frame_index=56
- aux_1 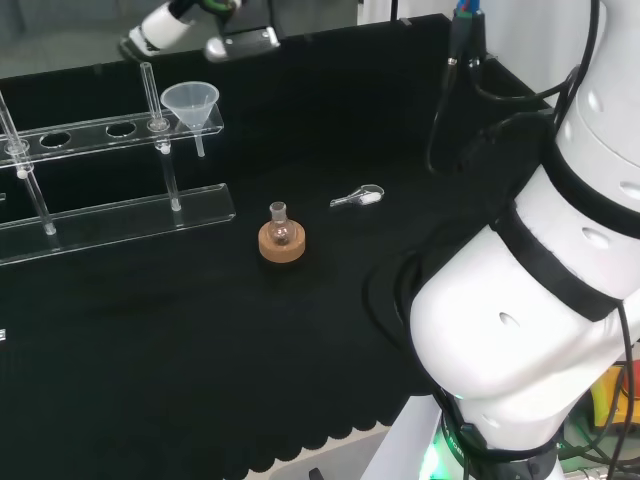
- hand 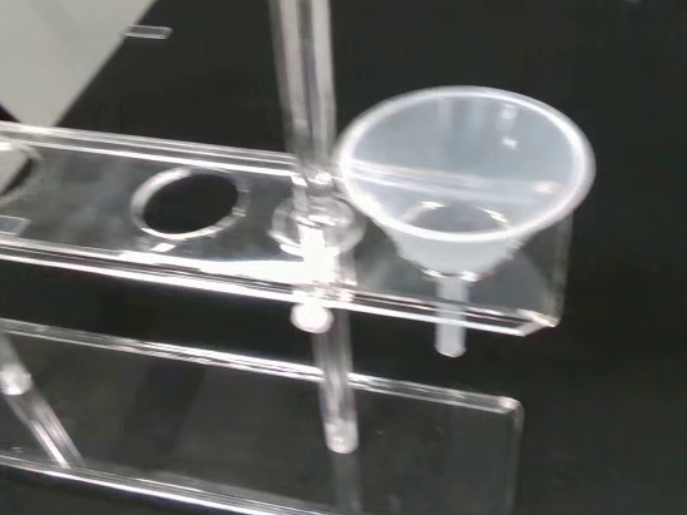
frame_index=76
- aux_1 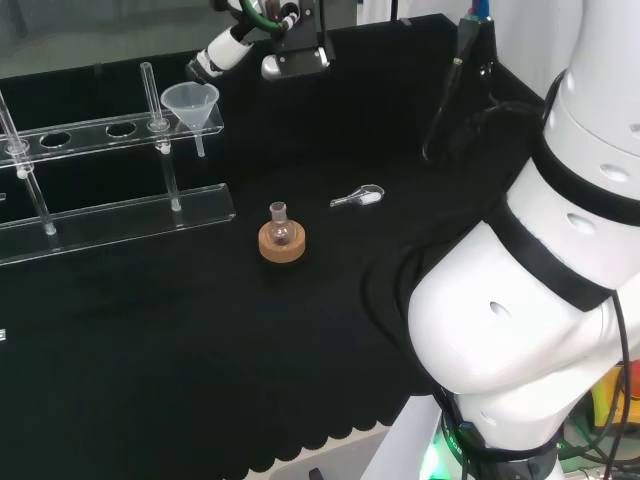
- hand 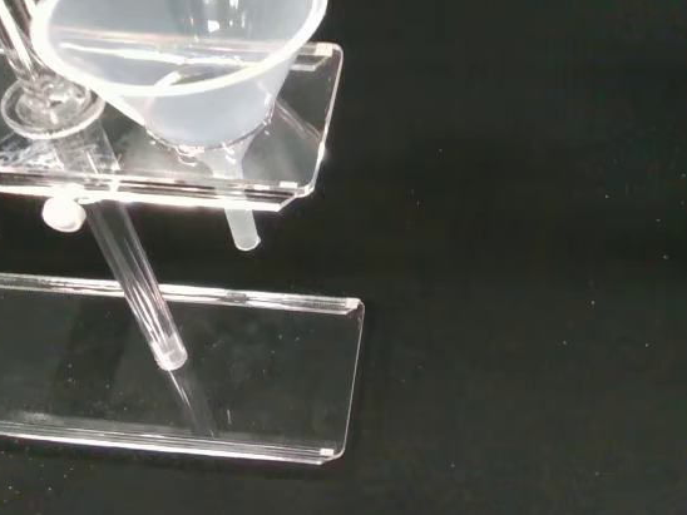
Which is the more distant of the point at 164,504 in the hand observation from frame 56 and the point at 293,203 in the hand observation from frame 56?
point at 164,504 in the hand observation from frame 56
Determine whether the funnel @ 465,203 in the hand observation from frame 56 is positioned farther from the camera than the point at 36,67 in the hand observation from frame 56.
No.
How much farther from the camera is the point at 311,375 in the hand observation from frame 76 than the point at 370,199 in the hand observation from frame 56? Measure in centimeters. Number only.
13
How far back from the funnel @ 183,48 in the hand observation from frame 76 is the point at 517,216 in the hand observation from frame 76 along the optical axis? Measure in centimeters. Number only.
19
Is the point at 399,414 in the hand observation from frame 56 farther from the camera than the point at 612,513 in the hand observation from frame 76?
Yes.
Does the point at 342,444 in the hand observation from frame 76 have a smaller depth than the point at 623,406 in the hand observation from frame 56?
Yes.
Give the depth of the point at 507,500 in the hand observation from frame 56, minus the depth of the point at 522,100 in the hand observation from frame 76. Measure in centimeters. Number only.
-12
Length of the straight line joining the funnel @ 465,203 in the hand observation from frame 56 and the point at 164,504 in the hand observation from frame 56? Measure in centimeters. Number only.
25
